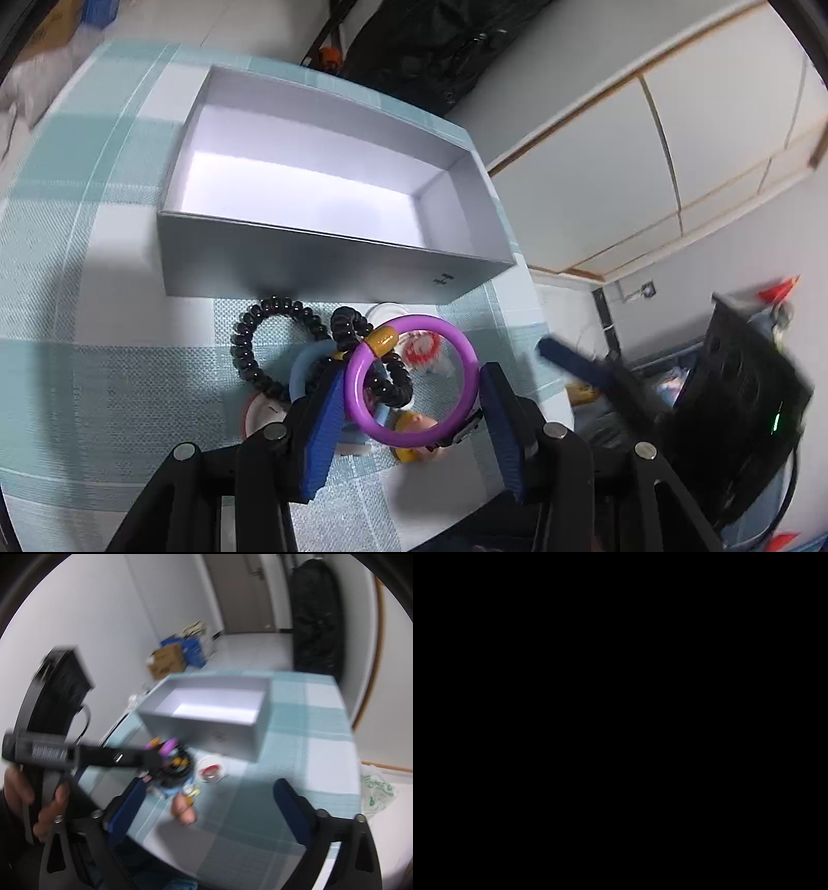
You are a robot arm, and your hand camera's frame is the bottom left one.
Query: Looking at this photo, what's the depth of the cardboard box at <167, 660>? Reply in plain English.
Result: The z-distance from the camera to the cardboard box at <167, 660> is 107.9 cm.
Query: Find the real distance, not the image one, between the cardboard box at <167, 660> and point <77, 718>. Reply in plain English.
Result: The 3D distance between the cardboard box at <167, 660> and point <77, 718> comes to 77.2 cm.
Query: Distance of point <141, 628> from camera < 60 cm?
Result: No.
